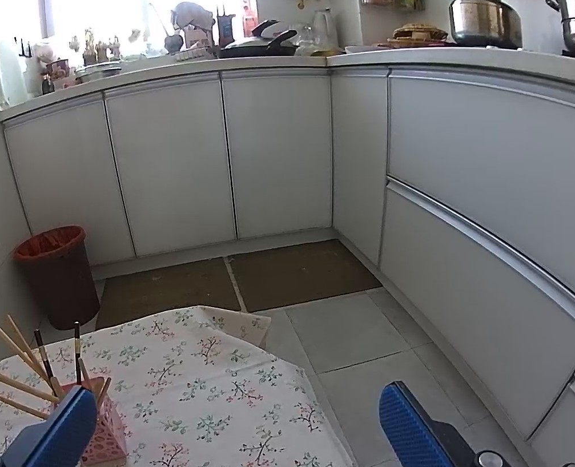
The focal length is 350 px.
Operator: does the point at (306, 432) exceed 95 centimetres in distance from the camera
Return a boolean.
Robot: false
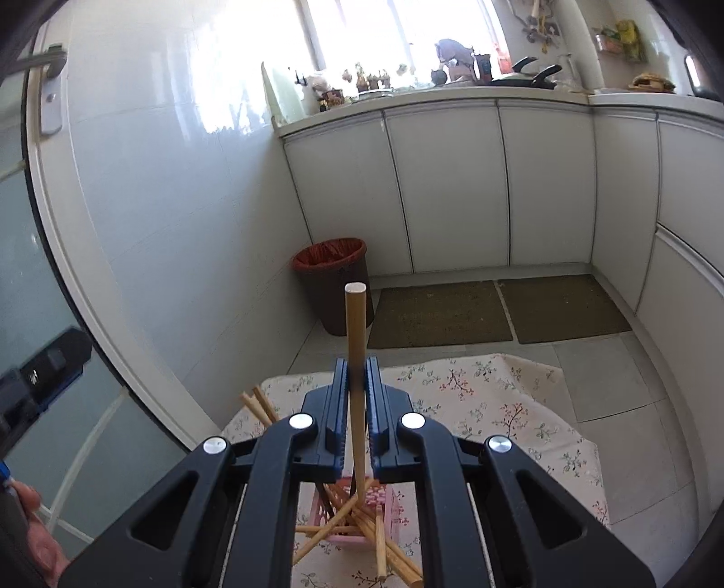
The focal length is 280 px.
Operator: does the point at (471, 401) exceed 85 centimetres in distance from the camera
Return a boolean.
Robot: false
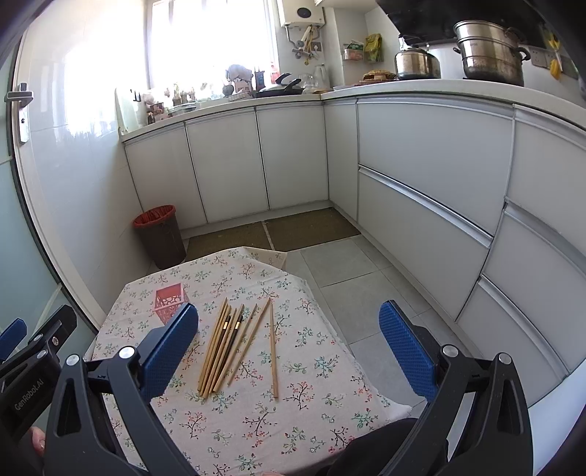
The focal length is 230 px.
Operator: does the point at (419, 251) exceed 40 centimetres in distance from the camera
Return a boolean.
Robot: true
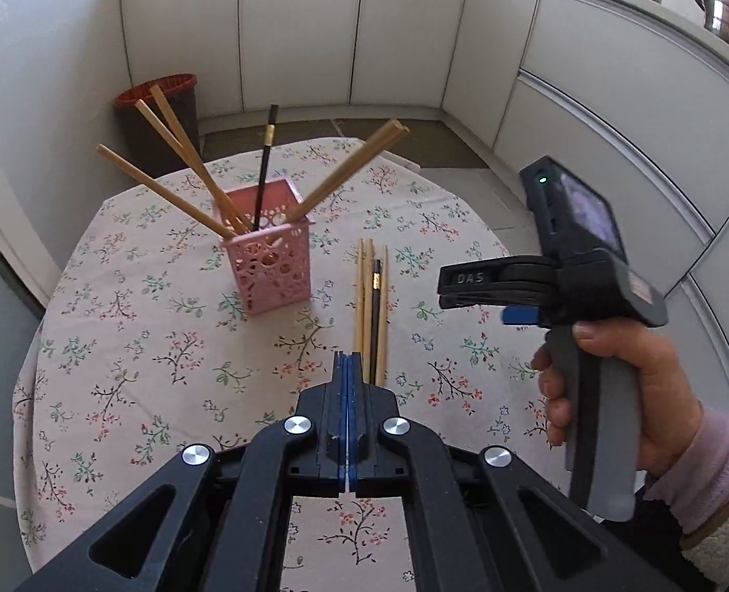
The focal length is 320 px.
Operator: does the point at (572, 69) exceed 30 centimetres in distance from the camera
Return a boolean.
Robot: true
